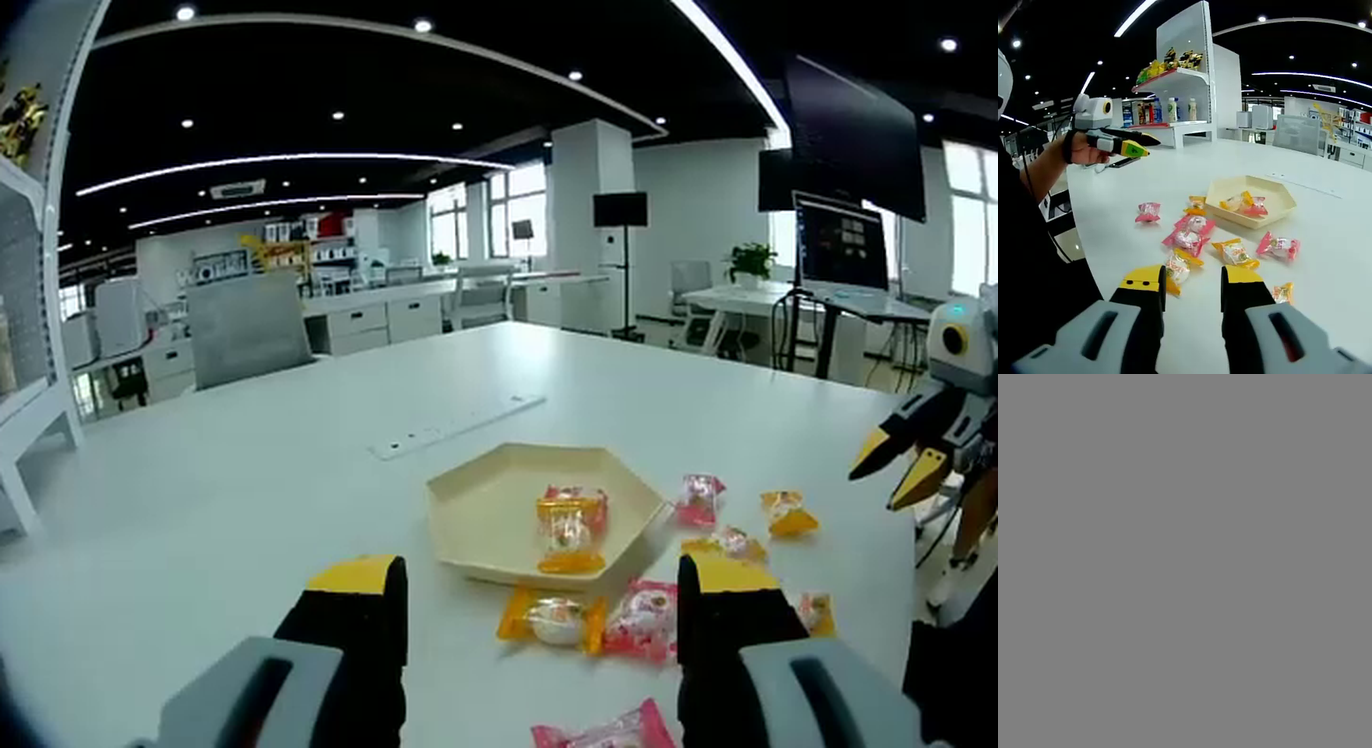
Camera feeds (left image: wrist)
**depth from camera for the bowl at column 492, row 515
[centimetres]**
36.3 centimetres

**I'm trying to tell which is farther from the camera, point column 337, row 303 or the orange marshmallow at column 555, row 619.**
Point column 337, row 303

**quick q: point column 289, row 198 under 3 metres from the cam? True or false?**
False

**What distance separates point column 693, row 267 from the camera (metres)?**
3.292 metres

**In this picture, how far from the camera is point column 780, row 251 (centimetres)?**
362.0 centimetres

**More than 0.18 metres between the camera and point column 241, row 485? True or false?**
True

